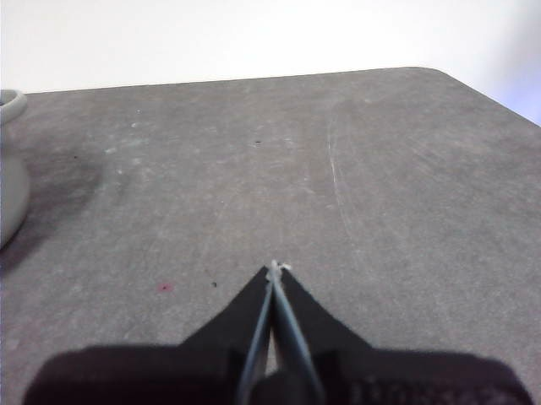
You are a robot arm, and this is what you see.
(1) Can you tell me whether the surface at (379, 109) or the surface at (391, 24) is closer to the camera?
Solution: The surface at (379, 109).
(2) Can you tell me whether the surface at (88, 342) or the surface at (308, 188) is closer to the camera?
Solution: The surface at (88, 342).
(3) Can you tell me whether the surface at (453, 51) or the surface at (128, 315) is closer to the camera?
Solution: The surface at (128, 315).
(4) Estimate the camera's range to the surface at (488, 22). (in cm)
Solution: 71.7 centimeters.
